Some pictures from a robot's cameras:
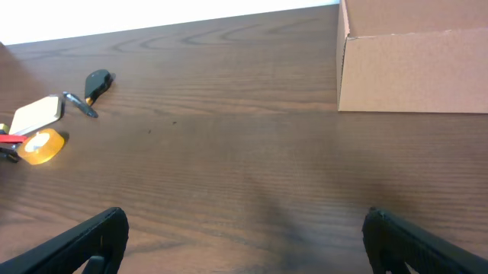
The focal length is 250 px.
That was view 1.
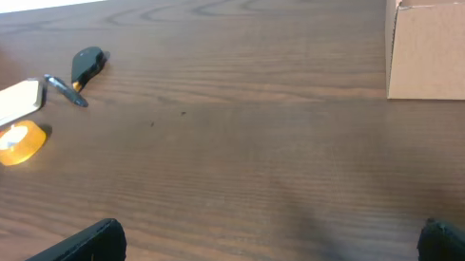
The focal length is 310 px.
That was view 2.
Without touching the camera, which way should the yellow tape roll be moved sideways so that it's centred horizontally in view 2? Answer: Right.
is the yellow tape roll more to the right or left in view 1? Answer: Left.
